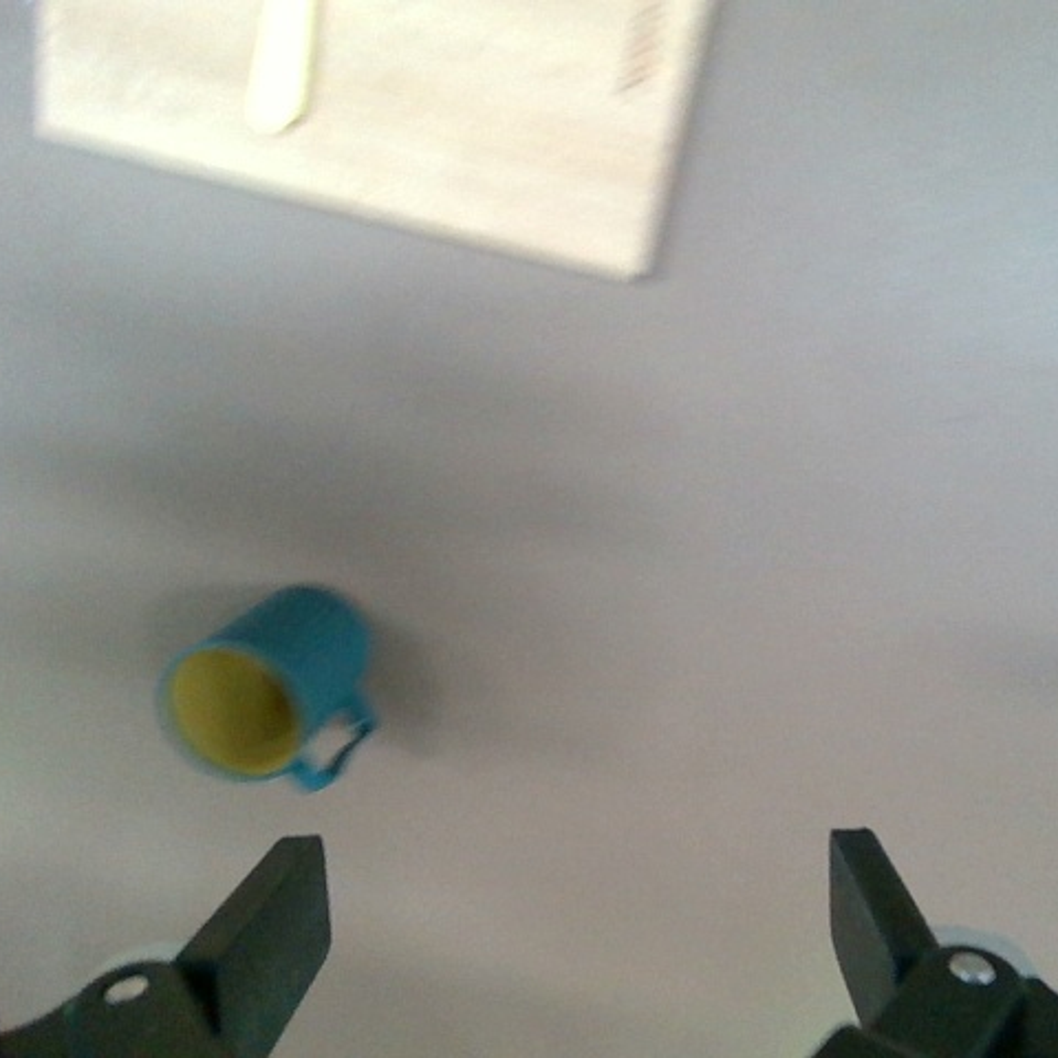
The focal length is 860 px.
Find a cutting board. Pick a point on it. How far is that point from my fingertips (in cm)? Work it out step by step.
Where the fingertips would meet: at (584, 843), depth ≈ 16.4 cm
Cutting board: at (514, 126), depth ≈ 42.3 cm
Forward = object depth − fingertip depth = 42.3 − 16.4 = 25.9 cm
Right of the fingertips ≈ -5.2 cm
Down from the fingertips ≈ -26.2 cm
Distance = √(forward² + right² + down²) = √(25.9² + (-5.2)² + (-26.2)²) = 37.2 cm
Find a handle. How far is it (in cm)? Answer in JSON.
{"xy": [309, 776], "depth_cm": 49.9}
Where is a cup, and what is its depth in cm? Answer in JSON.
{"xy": [250, 693], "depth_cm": 49.1}
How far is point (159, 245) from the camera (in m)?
0.471
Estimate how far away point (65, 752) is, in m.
0.577
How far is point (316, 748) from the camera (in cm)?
55.2
